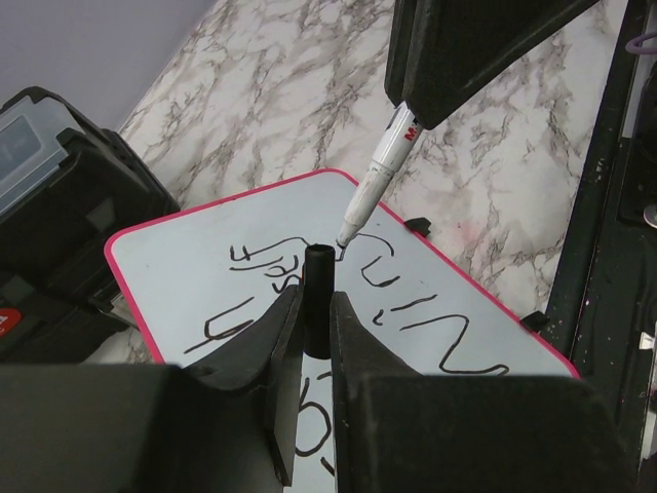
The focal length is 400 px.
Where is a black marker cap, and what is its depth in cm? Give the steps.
Pixel: (320, 256)
Edges: (316, 357), (320, 244)
Apparent size = √((320 − 316)² + (357 − 244)²) = 113 px
Actual size ≈ 4.2 cm
Depth = focal length × actual size ÷ apparent size = 400 × 4.2 ÷ 113 = 14.9 cm
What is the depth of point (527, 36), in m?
0.10
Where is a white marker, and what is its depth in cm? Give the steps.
Pixel: (402, 133)
Edges: (343, 248), (412, 113)
Apparent size = √((412 − 343)² + (248 − 113)²) = 152 px
Actual size ≈ 4.7 cm
Depth = focal length × actual size ÷ apparent size = 400 × 4.7 ÷ 152 = 12.4 cm
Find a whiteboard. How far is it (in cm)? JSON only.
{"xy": [199, 271], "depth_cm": 35.5}
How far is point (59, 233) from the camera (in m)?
0.37
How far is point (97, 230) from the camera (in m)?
0.39
